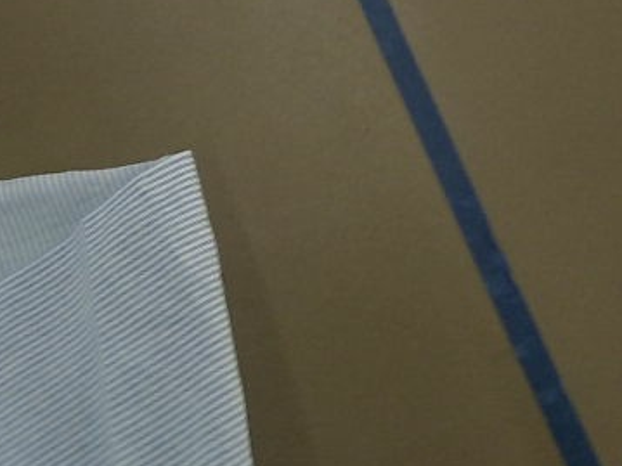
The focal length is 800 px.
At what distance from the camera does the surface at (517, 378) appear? 267 mm
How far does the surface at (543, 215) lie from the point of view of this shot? 278 mm
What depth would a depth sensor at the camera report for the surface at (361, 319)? 273 mm
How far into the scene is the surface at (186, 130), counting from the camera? 291 mm
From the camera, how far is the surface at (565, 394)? 265 mm
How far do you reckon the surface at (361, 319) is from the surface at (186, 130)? 93 mm
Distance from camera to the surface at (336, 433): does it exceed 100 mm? Yes
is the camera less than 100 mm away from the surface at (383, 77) No
